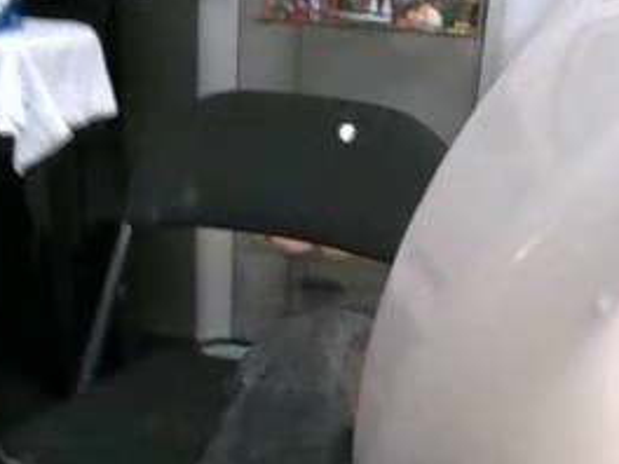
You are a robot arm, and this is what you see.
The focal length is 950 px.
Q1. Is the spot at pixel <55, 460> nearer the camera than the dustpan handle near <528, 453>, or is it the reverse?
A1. The dustpan handle near <528, 453>

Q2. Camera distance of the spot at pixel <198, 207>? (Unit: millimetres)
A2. Approximately 1090 millimetres

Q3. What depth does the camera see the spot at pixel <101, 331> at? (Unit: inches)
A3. Approximately 44.3 inches

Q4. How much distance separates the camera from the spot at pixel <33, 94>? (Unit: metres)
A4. Approximately 1.228 metres

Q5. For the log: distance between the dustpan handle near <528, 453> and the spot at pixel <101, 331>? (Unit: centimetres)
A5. Approximately 110.2 centimetres

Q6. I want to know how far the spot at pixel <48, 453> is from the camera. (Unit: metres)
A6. Approximately 0.906 metres

